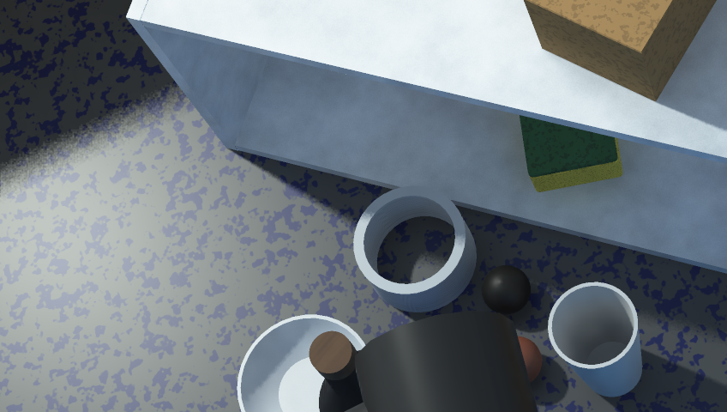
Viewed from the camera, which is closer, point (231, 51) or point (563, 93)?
point (563, 93)

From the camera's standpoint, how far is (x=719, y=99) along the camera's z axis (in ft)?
5.079

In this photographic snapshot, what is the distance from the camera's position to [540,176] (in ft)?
5.893

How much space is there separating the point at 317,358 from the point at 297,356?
32.5 centimetres

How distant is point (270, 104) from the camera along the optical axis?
191.5 centimetres

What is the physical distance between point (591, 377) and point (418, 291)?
0.170 meters

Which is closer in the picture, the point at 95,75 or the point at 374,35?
the point at 374,35

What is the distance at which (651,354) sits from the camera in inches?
69.62

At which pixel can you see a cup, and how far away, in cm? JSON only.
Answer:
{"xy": [598, 336], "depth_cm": 176.4}

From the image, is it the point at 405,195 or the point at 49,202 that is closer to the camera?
the point at 405,195

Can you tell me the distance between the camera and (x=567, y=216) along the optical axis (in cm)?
181.4

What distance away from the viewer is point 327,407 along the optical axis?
62.67 inches

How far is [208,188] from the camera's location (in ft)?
6.277

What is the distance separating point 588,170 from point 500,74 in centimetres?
22.6

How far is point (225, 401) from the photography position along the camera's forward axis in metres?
1.840

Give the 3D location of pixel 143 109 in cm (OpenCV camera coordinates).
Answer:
(-19.4, -8.5, 195.6)

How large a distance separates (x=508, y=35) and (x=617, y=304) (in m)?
0.236

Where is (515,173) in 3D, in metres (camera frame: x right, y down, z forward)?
(0.126, -0.027, 1.838)
